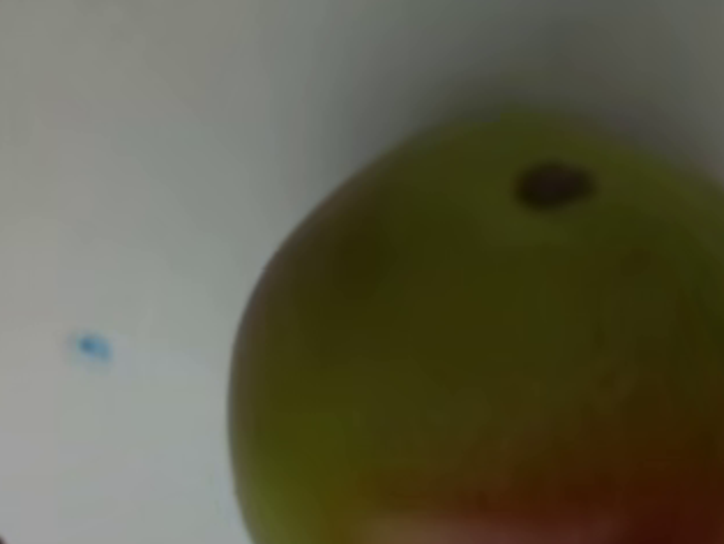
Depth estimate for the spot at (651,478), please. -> 5.2 inches
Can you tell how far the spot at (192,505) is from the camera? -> 8.7 inches
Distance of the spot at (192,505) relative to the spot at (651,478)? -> 4.1 inches
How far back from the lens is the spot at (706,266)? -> 5.6 inches
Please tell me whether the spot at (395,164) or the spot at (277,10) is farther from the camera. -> the spot at (277,10)
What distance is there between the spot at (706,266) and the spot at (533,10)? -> 2.3 inches
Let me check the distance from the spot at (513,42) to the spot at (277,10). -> 1.3 inches
